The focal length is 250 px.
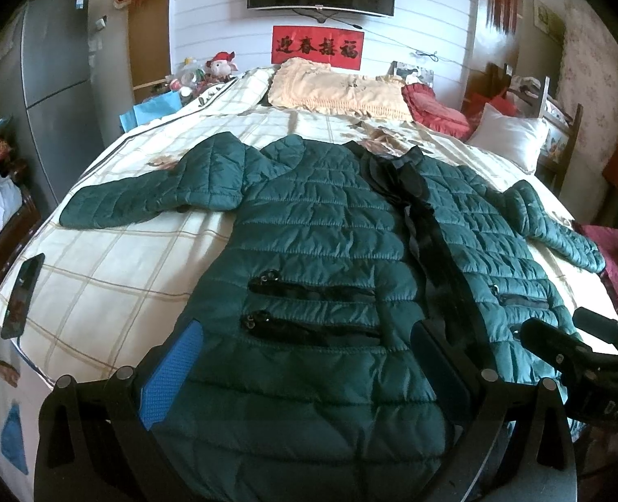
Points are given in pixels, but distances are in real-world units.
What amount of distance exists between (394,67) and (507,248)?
4.311ft

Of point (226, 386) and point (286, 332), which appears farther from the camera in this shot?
point (286, 332)

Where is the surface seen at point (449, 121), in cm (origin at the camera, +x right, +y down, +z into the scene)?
(70.5, -65.0, 99.1)

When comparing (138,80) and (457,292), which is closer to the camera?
(457,292)

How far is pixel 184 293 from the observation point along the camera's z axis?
0.224 meters

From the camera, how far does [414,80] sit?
108.9cm

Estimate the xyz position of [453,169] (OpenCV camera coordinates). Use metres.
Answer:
(0.284, -0.161, 0.416)

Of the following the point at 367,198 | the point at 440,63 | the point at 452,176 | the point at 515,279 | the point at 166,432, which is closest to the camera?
the point at 166,432

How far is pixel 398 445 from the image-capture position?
0.130 meters

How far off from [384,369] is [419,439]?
0.215ft

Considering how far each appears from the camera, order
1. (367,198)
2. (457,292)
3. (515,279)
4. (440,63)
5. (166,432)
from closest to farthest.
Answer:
(166,432)
(457,292)
(515,279)
(367,198)
(440,63)

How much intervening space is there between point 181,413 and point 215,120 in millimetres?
664

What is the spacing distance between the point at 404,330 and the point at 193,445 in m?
0.186

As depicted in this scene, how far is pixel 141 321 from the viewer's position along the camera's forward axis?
0.193m

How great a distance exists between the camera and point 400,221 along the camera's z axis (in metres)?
0.303

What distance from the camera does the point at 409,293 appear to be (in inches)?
8.72

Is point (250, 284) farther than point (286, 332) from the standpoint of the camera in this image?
Yes

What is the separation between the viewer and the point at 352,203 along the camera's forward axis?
1.058 ft

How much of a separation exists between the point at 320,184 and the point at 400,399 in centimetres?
28.2

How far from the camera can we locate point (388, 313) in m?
0.205

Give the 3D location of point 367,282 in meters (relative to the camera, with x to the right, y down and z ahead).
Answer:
(0.055, 0.029, 0.230)

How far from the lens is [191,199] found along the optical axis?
10.78 inches

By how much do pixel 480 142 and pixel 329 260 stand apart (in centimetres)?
118.5
